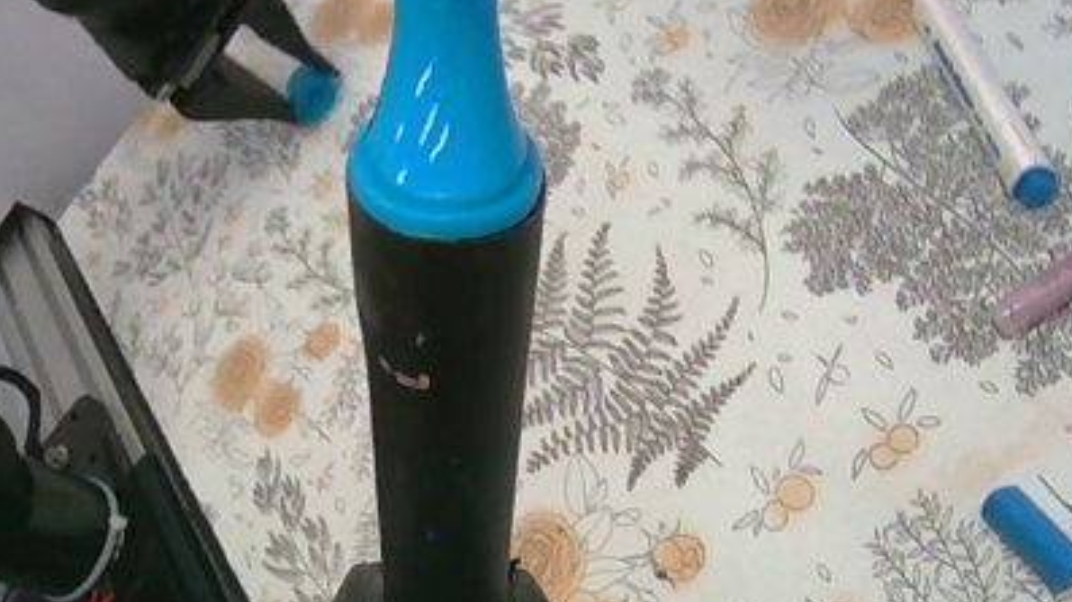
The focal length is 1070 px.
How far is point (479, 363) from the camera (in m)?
0.091
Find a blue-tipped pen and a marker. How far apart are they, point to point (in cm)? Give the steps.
Blue-tipped pen: at (976, 82), depth: about 34.2 cm
Marker: at (444, 338), depth: about 8.9 cm
Offset across the image: about 20.2 cm
Depth offset = 34.2 - 8.9 = 25.3 cm
Straight-line distance = sqrt(offset across the image^2 + depth offset^2) = sqrt(20.2^2 + 25.3^2) = 32.4 cm
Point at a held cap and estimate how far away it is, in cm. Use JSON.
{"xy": [311, 90], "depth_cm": 55.4}
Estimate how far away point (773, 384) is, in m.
0.358
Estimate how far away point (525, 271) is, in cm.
8.7
